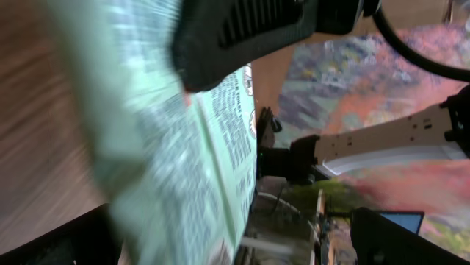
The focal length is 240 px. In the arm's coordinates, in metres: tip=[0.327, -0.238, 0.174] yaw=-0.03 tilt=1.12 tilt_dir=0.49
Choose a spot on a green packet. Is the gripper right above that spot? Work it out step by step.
Green packet: pixel (172, 139)
Going straight down, the gripper lands at: (29, 174)
Gap right in the image ~ -0.043 m, after correcting for the viewing angle (in raw pixels, the point is right of the landing spot)
Gap up in the image ~ 0.032 m
Image right, in the arm's axes = (cos(yaw), sin(yaw)) = (cos(-0.03), sin(-0.03)) = (1.000, -0.030)
Image up, in the arm's axes = (-sin(yaw), cos(yaw)) = (0.030, 1.000)
Move = gap right * image right + gap up * image up = -0.043 * (1.000, -0.030) + 0.032 * (0.030, 1.000) = (-0.042, 0.033) m
New position = tip + move = (0.327, -0.238) + (-0.042, 0.033) = (0.285, -0.205) m
Length of the move = sqrt((-0.042)**2 + 0.033**2) = 0.053 m
Lined up (within 0.02 m)? 0.053 >= 0.02, so no
